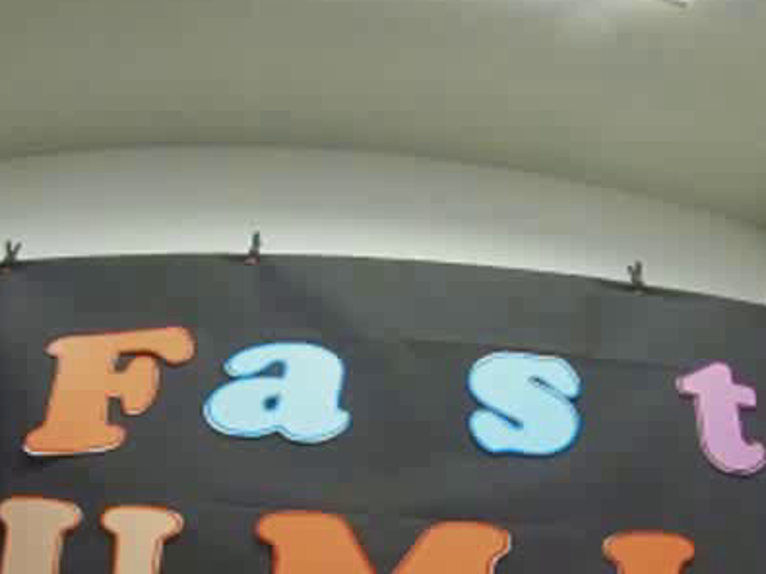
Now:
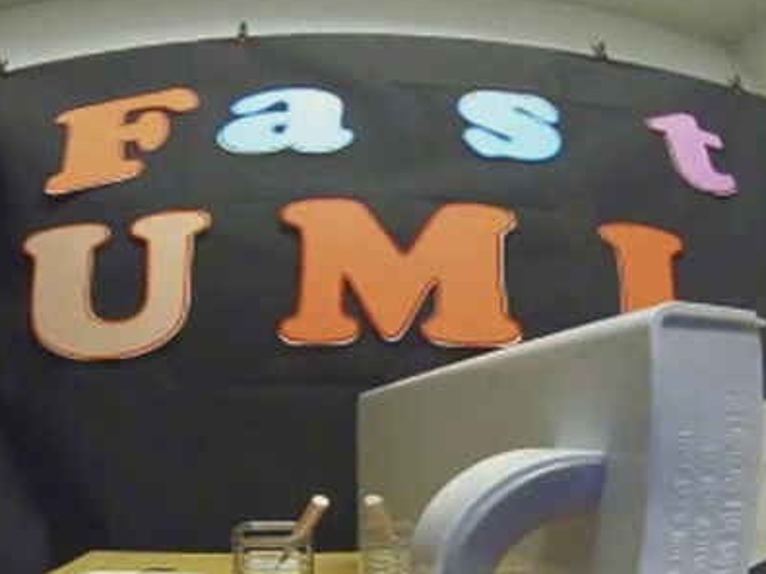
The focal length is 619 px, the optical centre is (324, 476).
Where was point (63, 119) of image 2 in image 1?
[54, 349]
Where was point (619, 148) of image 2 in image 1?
[642, 424]
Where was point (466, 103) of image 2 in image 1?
[479, 373]
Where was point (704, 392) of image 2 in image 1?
moved
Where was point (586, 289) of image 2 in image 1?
out of view
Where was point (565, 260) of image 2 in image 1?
out of view
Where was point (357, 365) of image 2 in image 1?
out of view
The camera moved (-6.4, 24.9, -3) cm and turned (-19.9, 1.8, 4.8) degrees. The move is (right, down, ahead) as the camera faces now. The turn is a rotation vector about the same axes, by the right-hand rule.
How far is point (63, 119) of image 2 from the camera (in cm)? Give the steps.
Match in image 1: (54, 349)
Lens distortion: too large to triangulate
Estimated depth ≈ 93.7 cm
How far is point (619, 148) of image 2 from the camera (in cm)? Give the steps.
Match in image 1: (642, 424)
Lens distortion: too large to triangulate
Estimated depth ≈ 90.5 cm
